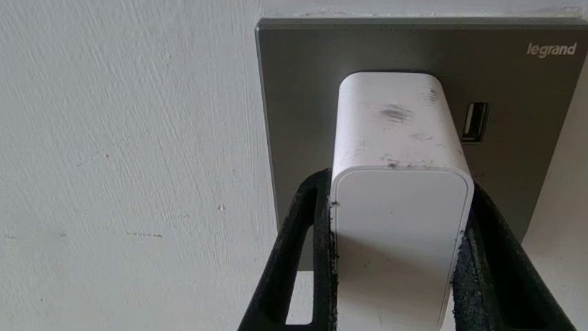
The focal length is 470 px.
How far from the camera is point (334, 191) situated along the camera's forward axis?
0.093m

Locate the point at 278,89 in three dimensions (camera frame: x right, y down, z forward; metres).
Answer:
(-0.004, -0.020, 0.128)

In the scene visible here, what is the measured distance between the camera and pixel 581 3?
0.384 feet

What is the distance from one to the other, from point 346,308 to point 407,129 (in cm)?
4.5

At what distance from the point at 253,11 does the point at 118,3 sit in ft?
0.112

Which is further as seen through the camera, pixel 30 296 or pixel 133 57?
pixel 30 296

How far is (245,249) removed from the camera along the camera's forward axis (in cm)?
17.6

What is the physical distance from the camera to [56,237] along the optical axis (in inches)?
7.03

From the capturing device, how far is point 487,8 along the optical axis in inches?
4.72

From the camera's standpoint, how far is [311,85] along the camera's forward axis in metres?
0.126

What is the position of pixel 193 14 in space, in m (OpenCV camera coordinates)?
(-0.025, -0.039, 0.128)

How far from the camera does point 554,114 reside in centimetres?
12.6

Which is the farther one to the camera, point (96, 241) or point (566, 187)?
point (96, 241)

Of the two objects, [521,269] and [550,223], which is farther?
[550,223]

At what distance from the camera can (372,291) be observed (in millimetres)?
107

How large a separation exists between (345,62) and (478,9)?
0.037m

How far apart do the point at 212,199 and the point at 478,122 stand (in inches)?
3.54
